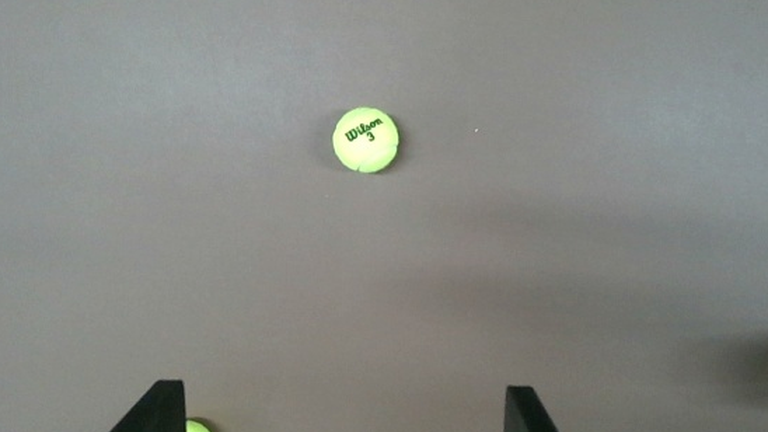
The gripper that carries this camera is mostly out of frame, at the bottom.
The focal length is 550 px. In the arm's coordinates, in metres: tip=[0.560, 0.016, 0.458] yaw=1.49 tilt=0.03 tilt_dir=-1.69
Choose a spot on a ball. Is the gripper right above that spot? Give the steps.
Ball: at (365, 138)
Where the gripper would land: (384, 229)
Offset right in the image: about -0.016 m
Offset up in the image: about 0.102 m
Image right, in the arm's axes = (cos(yaw), sin(yaw)) = (cos(1.49), sin(1.49)) = (0.081, 0.997)
Image up, in the arm's axes = (-sin(yaw), cos(yaw)) = (-0.997, 0.081)
Move = offset right * image right + offset up * image up = -0.016 * (0.081, 0.997) + 0.102 * (-0.997, 0.081) = (-0.103, -0.008) m
Target = tip + move = (0.560, 0.016) + (-0.103, -0.008) = (0.457, 0.008) m
Length of the move = sqrt((-0.103)^2 + (-0.008)^2) = 0.103 m
Lined up (within 0.02 m)? 0.103 >= 0.02, so no
